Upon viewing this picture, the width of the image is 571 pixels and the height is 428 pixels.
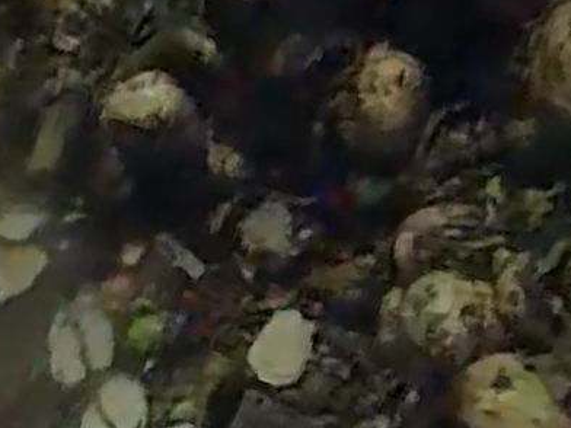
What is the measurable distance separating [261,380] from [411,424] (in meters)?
0.08

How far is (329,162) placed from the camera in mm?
466

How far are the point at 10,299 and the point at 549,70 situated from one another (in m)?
0.30

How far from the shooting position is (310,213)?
486 millimetres

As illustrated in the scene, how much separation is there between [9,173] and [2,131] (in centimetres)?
2.2

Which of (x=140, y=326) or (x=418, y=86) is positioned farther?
(x=140, y=326)

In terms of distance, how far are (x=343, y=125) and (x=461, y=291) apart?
94 millimetres

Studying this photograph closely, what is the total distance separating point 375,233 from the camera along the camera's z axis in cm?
48.0

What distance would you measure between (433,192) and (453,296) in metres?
0.06

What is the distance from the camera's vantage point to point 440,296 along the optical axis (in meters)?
0.40

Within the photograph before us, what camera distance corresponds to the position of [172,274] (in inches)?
21.10

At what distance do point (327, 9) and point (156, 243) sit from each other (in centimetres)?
16.4

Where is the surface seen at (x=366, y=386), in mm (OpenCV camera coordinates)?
(38, 82, 492)

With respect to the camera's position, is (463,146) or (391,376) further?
(391,376)

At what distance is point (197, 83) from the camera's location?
469 millimetres

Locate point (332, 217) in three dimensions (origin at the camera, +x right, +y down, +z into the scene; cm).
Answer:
(2.2, 0.2, 48.2)

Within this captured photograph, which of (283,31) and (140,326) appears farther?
(140,326)

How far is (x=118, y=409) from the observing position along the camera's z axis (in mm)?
498

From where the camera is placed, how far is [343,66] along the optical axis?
0.44 meters

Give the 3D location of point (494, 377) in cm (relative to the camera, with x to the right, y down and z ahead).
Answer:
(7.4, 5.8, 36.8)

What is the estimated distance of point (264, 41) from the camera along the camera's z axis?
17.62 inches
